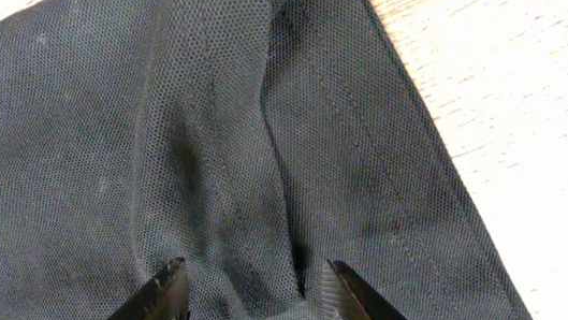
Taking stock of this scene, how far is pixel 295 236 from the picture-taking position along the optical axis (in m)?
0.107

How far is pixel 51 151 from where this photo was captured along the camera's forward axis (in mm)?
103

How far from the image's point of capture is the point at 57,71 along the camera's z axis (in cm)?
9.7

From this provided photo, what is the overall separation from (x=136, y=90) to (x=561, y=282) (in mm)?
141

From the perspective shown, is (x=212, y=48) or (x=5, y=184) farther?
(x=5, y=184)

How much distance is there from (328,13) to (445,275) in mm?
87

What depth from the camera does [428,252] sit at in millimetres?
112

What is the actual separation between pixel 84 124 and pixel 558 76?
136mm

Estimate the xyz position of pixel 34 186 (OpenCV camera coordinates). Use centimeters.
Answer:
(-7.9, 0.8, 10.5)

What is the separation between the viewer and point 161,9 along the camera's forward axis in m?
0.080

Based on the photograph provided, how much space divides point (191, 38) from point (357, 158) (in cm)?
5.7

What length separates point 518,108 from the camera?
3.98 inches

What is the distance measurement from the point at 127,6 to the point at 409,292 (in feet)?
0.393

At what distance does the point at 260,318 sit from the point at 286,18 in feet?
0.289

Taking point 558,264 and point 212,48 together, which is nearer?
point 212,48

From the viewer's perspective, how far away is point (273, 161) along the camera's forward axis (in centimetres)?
9.9

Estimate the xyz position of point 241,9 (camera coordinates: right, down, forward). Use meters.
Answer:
(-0.010, -0.034, 0.076)

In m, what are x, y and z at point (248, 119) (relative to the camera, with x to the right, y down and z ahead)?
(-0.010, -0.011, 0.093)

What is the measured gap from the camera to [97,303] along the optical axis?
11.3 cm

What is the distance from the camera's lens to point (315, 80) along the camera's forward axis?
0.324 ft
